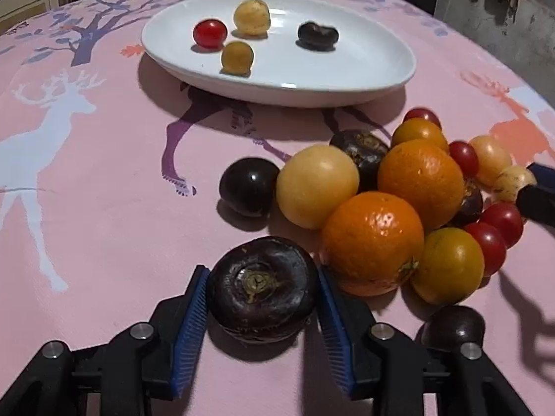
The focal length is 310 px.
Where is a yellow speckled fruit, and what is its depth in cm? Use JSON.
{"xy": [321, 175], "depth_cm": 12.7}
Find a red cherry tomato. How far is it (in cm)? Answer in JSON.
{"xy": [487, 235], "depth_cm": 12.7}
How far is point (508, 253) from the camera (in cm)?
14.8
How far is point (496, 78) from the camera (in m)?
0.324
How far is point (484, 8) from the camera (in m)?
1.031
